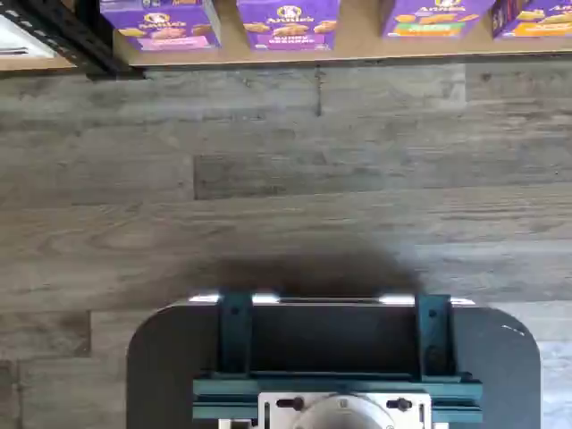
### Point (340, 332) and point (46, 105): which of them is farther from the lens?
Point (46, 105).

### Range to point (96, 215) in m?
Approx. 0.999 metres.

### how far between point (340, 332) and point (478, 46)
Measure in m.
Approx. 0.574 metres.

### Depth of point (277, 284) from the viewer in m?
Approx. 0.986 metres.

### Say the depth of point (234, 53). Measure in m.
Approx. 0.926 metres.

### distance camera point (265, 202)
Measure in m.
Approx. 0.989 metres.

